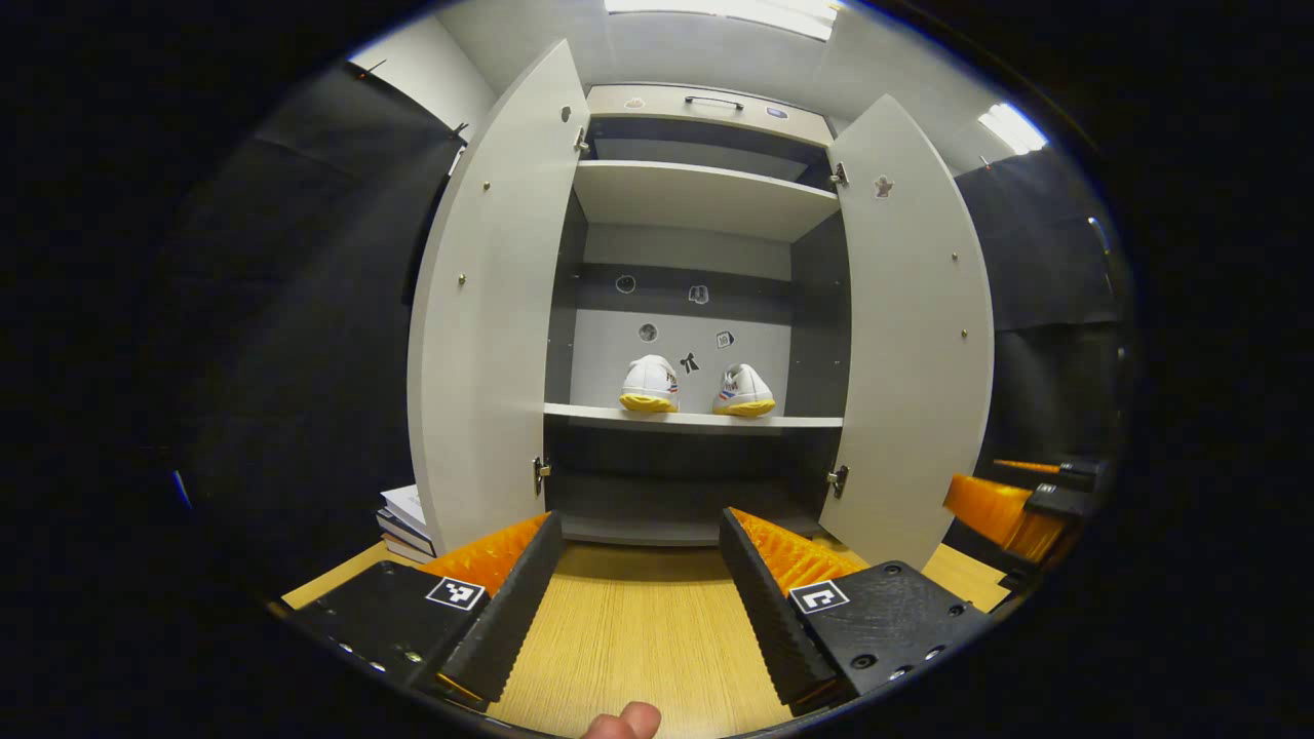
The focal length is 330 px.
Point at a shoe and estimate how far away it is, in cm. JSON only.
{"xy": [650, 388], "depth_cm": 39.2}
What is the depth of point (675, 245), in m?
0.680
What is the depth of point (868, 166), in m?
0.331
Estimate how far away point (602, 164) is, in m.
0.424
